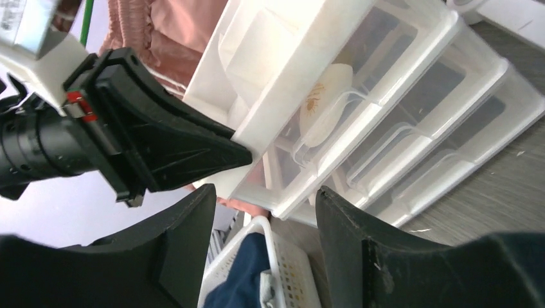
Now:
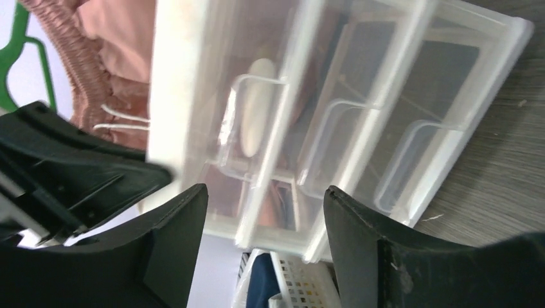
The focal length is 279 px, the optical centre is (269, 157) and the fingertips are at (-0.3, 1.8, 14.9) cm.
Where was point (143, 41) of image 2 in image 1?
[200, 7]
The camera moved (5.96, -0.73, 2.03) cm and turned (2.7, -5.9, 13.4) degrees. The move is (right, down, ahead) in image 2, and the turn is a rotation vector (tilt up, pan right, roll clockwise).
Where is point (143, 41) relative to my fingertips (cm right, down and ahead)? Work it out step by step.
Same point in image 1: (200, 7)
Lens distortion: small
Without the rotation = (200, 7) rotated by (-2.7, 5.9, -13.4) degrees = (201, 43)
Shift in x = 201 - 143 = 58 px
Pixels from centre = 201 - 269 = -68 px
Depth = (focal length * move right - pixels from centre * move ahead) / shift = (279 * 5.96 - (-68) * 2.03) / 58 = (1662.84 - (-138.04)) / 58 = 1800.88 / 58 = 31.0 cm
Right of the camera ~ -14.1 cm
Down from the camera ~ -13.1 cm
From the fingertips = (right, down, depth) - fingertips = (-14.1, -13.1, 31.0) - (-0.3, 1.8, 14.9) = (-13.8, -14.9, 16.1) cm
Would closing now pinch that exact spot? no
